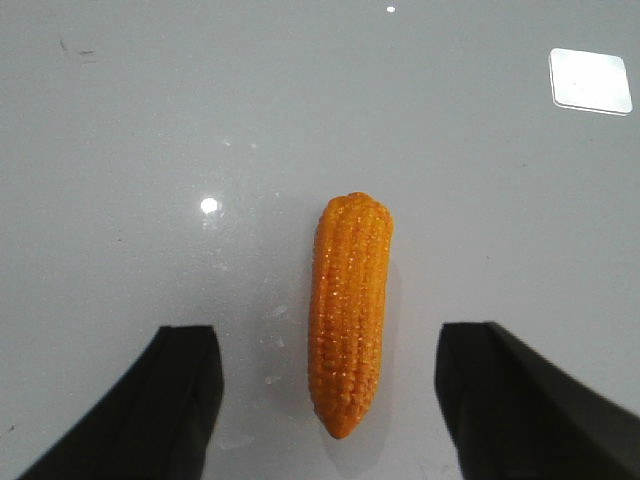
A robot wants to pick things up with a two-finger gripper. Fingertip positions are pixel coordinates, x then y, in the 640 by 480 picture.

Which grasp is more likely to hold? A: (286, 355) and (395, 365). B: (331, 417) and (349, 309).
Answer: A

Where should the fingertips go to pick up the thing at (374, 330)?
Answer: [[290, 304], [398, 320]]

